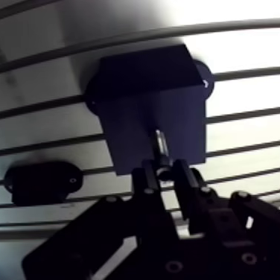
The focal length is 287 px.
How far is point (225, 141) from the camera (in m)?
0.302
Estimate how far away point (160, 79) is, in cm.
19.3
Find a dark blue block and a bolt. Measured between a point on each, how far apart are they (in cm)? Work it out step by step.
Dark blue block: at (146, 89), depth ≈ 18.7 cm
Bolt: at (159, 143), depth ≈ 19.1 cm
Offset across the image ≈ 3.7 cm
Depth offset = 19.1 - 18.7 = 0.4 cm
Straight-line distance = √(offset across the image² + depth offset²) = √(3.7² + 0.4²) = 3.7 cm
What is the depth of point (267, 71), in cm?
24.6
